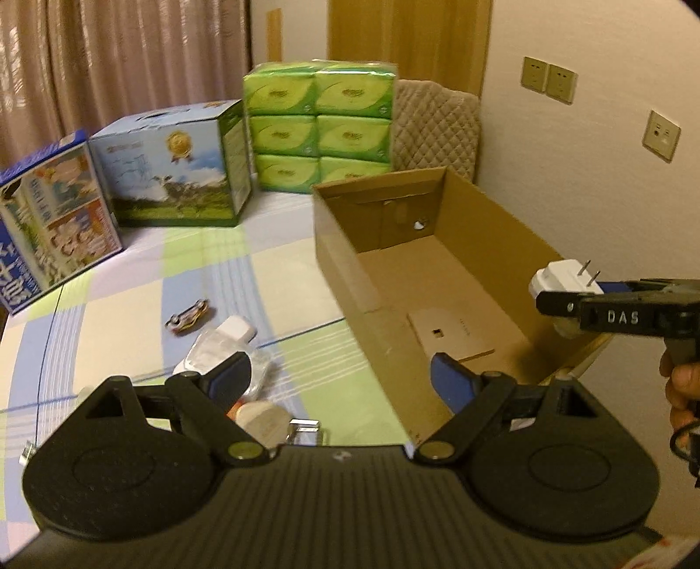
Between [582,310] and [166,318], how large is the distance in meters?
0.453

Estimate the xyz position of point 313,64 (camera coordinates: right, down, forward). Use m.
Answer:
(-0.048, -0.369, 0.479)

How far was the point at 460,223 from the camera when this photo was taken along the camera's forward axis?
1.513 ft

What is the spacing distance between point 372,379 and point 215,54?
143.5 centimetres

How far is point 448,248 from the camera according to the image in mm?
507

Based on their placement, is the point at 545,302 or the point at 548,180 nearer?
the point at 545,302

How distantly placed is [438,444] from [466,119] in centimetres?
90.3

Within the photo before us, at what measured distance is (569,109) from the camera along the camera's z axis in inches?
22.83

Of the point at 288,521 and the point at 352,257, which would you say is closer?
the point at 288,521

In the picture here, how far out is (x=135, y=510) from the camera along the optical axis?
3.7 cm

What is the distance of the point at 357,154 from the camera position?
54.9cm

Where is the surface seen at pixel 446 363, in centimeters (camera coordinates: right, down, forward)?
(4.2, 3.5, 12.3)

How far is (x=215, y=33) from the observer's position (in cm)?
102.4

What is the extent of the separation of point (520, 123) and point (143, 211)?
94.8 centimetres

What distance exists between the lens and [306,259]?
48.8 cm

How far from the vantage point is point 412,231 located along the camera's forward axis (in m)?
0.510

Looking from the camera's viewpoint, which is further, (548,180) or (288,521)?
(548,180)

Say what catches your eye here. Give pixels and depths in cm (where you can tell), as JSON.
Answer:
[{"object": "checked cloth", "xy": [131, 307], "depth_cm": 40.7}, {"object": "clear plastic packet", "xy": [215, 352]}, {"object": "toy car", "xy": [190, 316], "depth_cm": 37.3}, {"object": "adapter", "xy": [558, 280], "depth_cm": 21.2}, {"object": "white block", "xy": [236, 329]}]
